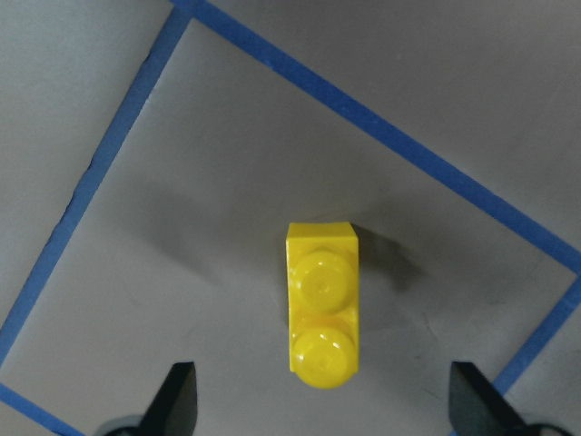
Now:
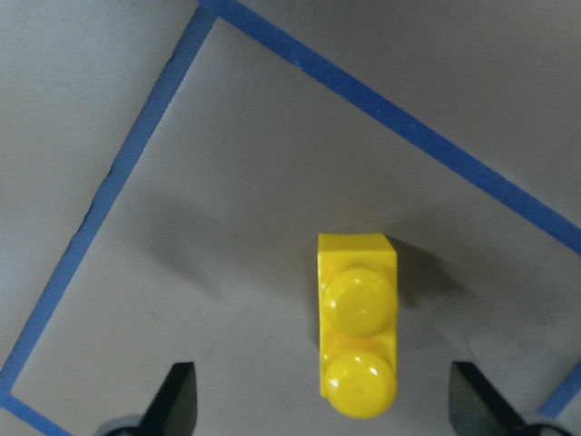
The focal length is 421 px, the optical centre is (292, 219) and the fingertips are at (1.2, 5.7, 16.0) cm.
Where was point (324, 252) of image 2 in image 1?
[292, 239]
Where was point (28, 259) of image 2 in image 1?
[11, 249]
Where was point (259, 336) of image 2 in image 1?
[234, 319]
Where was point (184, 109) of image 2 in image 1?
[161, 105]
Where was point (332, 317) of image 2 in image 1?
[298, 297]
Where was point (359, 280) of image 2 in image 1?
[322, 262]
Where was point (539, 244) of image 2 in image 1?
[492, 231]
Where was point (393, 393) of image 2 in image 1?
[354, 365]
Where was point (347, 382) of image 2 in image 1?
[311, 355]
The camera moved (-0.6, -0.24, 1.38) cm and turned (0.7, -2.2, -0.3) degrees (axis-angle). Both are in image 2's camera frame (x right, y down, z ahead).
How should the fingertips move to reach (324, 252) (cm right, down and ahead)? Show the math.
Match in image 1: (292, 239)
Lens distortion: small
Corrected for the turn = (292, 239) rotated by (-0.7, 2.2, 0.3) degrees = (308, 244)
Disparity in x = 308 - 324 = -16 px
Pixels from centre = 308 - 292 = 16 px
Depth = (focal length · move right - pixels from centre · move ahead) / disparity = (421 · (-0.6) - 16 · 1.38) / (-16) = (-252.6 - 22.08) / (-16) = -274.68 / (-16) = 17.2 cm
Right of the camera = (x - centre x) · depth / focal length = (324 - 292) · 17.2 / 421 = 1.3 cm
Down from the camera = (y - centre y) · depth / focal length = (252 - 219) · 17.2 / 421 = 1.3 cm
Offset = (right, down, depth) - fingertips = (1.3, 1.3, 17.2) - (1.2, 5.7, 16.0) = (0.1, -4.4, 1.2) cm
Is that point where the fingertips would close? no
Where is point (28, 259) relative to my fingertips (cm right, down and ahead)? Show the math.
Match in image 1: (11, 249)
Lens distortion: small
Corrected for the turn = (11, 249) rotated by (-0.7, 2.2, 0.3) degrees = (33, 252)
Disparity in y = 252 - 259 = -7 px, too small to triangulate
Depth by eye ≈ 21.4 cm
Right of the camera = (x - centre x) · depth / focal length = (28 - 292) · 21.4 / 421 = -13.4 cm
Down from the camera = (y - centre y) · depth / focal length = (259 - 219) · 21.4 / 421 = 2.0 cm
Offset = (right, down, depth) - fingertips = (-13.4, 2.0, 21.4) - (1.2, 5.7, 16.0) = (-14.6, -3.7, 5.4) cm
Is that point where the fingertips would close? no
